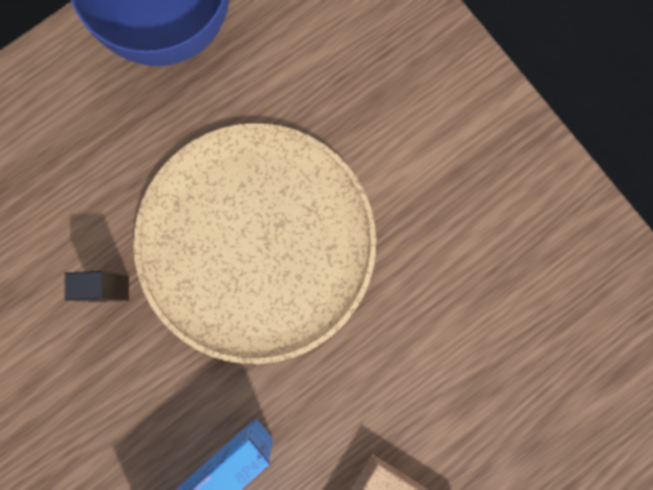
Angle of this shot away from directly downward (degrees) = 7
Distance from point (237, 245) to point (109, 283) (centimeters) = 7.9
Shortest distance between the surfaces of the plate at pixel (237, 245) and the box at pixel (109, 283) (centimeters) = 0.8
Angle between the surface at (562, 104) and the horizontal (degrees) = 90
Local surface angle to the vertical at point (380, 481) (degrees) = 89
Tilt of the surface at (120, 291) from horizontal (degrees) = 90
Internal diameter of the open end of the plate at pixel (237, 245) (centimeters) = 13.9
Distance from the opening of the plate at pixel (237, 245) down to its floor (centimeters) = 0.8
